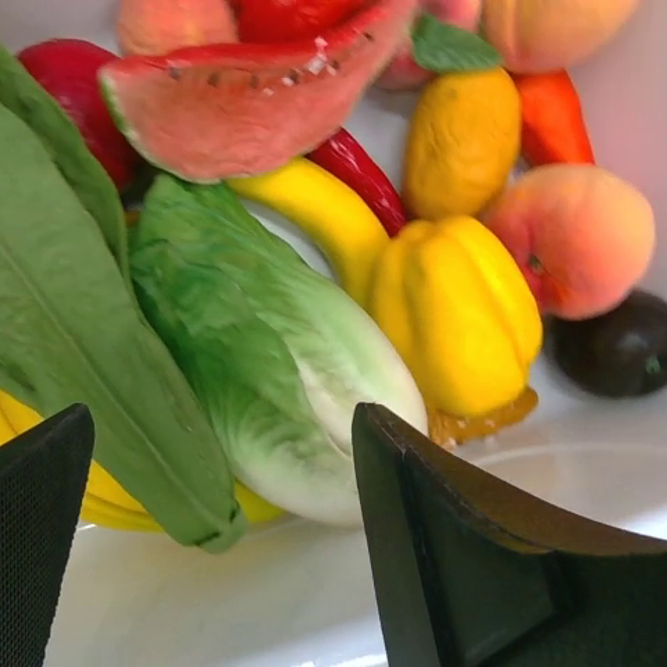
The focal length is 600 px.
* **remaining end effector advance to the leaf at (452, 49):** 21.3 cm
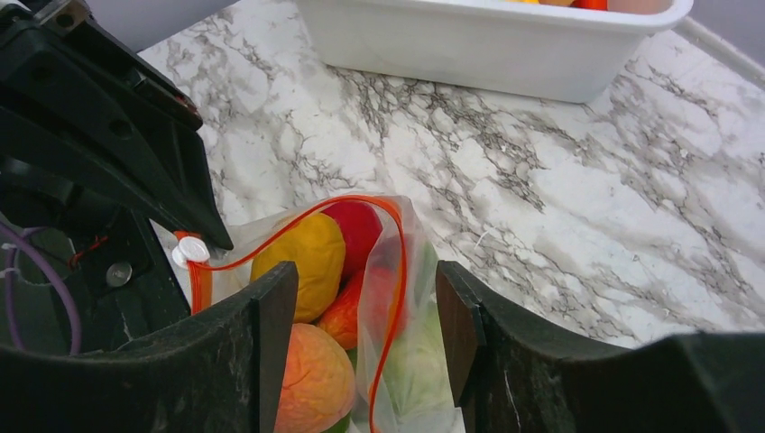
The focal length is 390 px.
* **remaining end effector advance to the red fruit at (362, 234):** 8.4 cm
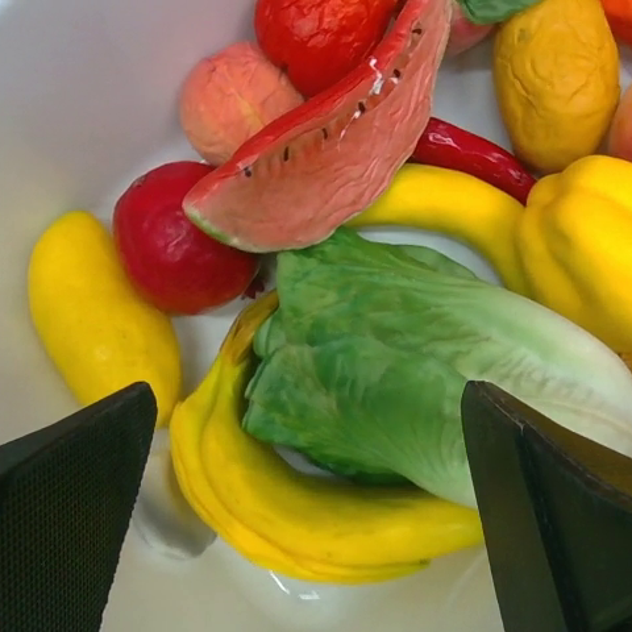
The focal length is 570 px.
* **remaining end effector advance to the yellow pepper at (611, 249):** 9.1 cm
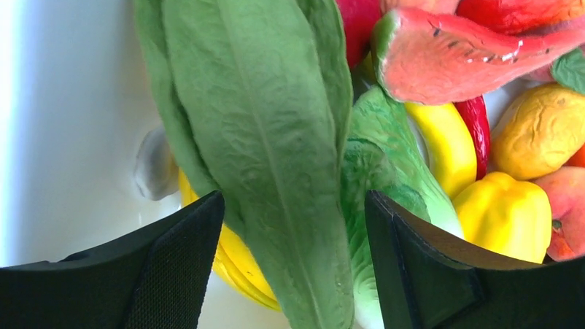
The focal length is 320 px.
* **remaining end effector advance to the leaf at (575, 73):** 10.5 cm
